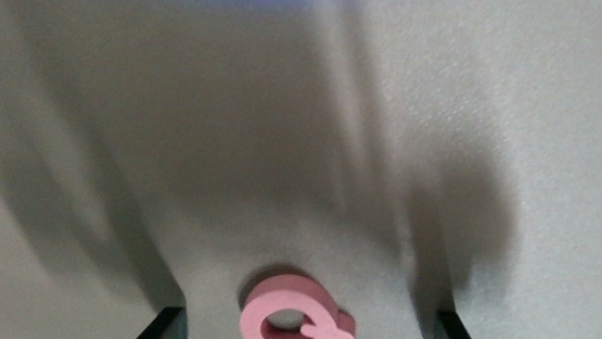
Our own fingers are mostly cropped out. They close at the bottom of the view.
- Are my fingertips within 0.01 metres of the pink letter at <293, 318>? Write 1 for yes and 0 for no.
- 0
